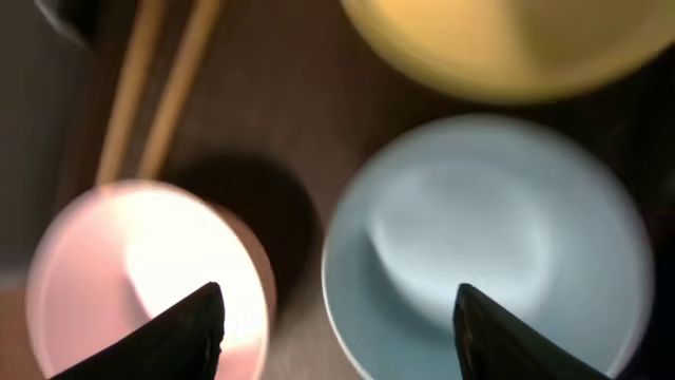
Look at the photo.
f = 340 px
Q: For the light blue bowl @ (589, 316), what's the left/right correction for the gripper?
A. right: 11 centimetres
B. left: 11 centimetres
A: A
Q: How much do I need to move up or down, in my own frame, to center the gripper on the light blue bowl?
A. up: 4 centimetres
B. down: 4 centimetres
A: B
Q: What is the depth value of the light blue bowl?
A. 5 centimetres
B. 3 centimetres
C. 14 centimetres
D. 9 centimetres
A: C
